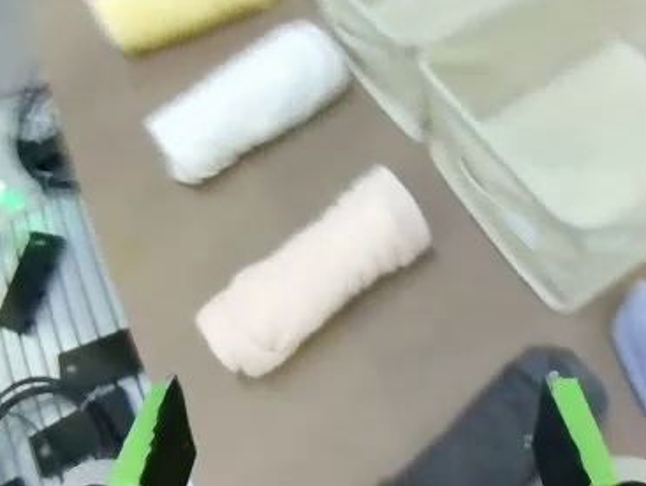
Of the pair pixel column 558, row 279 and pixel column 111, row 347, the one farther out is pixel column 111, row 347.
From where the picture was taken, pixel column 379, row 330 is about 56.7 cm away.
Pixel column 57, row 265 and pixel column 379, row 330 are 52.8 cm apart.
